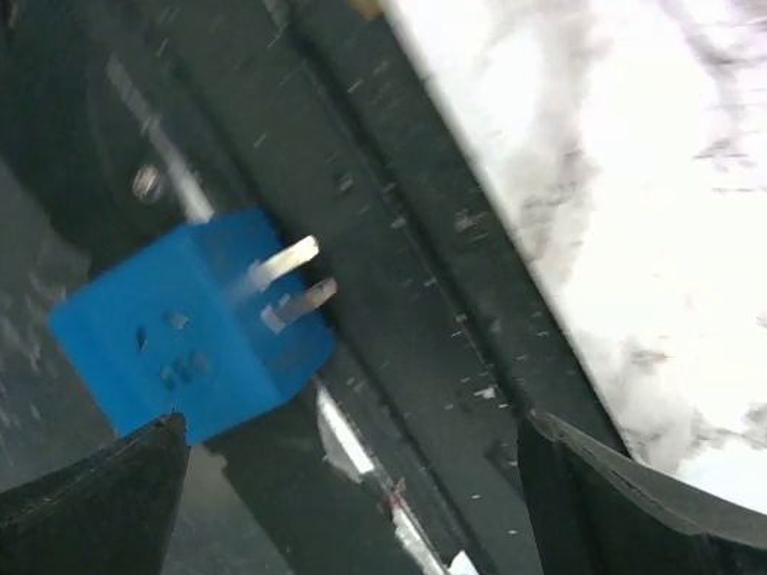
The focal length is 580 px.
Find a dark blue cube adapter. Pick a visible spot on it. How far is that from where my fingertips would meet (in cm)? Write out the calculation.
Where the fingertips would meet: at (352, 431), depth ≈ 14.9 cm
Dark blue cube adapter: at (206, 329), depth ≈ 16.6 cm
Forward = object depth - fingertip depth = 16.6 - 14.9 = 1.7 cm
Right of the fingertips ≈ -4.3 cm
Down from the fingertips ≈ -2.7 cm
Distance = sqrt(forward^2 + right^2 + down^2) = sqrt(1.7^2 + (-4.3)^2 + (-2.7)^2) = 5.4 cm
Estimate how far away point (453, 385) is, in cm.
22.8
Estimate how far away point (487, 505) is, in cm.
24.1
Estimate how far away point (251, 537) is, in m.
0.26
